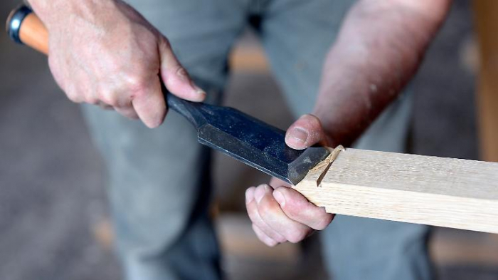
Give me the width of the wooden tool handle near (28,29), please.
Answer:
1.2 in.
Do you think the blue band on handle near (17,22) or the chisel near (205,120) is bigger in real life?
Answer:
The chisel.
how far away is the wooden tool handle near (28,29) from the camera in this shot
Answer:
37.8 in.
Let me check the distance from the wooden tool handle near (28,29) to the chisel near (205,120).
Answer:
8.4 in.
